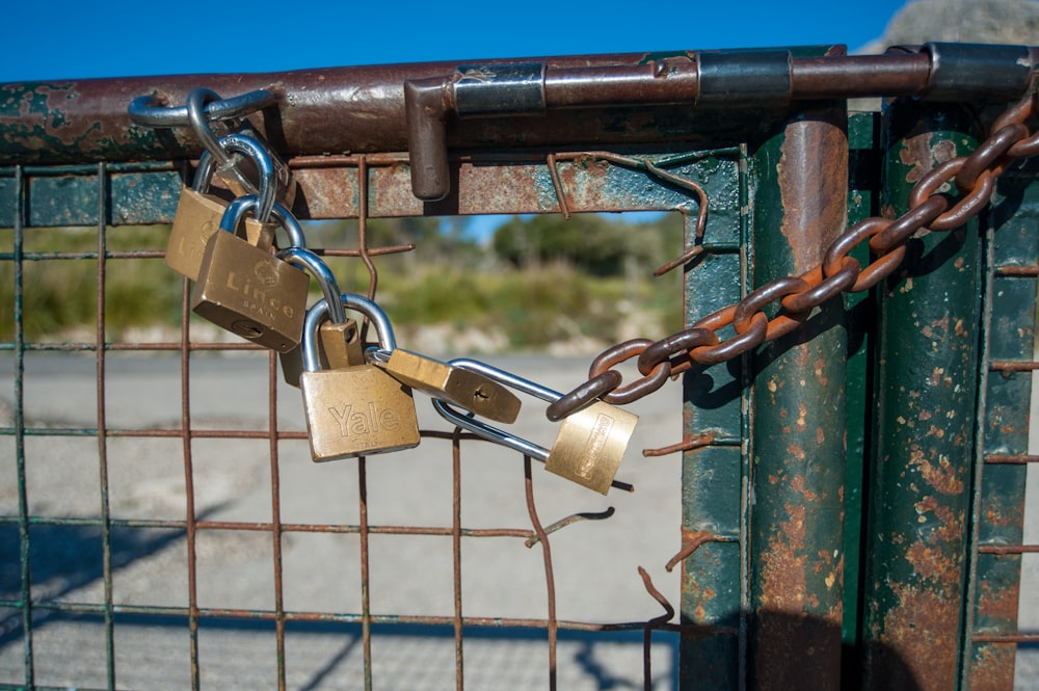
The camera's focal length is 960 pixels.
farther from camera (the horizontal metal pipe at x=859, y=76 vs the surface at x=97, y=109):
The surface at x=97, y=109.
the horizontal metal pipe at x=859, y=76 / the yale padlock at x=573, y=442 distance:
17.5 cm.
lens-to-yale padlock at x=573, y=442 distance:
37.9 cm.
point-to-point distance the surface at x=908, y=473–the padlock shackle at x=489, y=428:
17.0 cm.
the surface at x=651, y=165 distance from lens:
40.5 cm.
the padlock shackle at x=489, y=428 camera range:
39.6 cm.
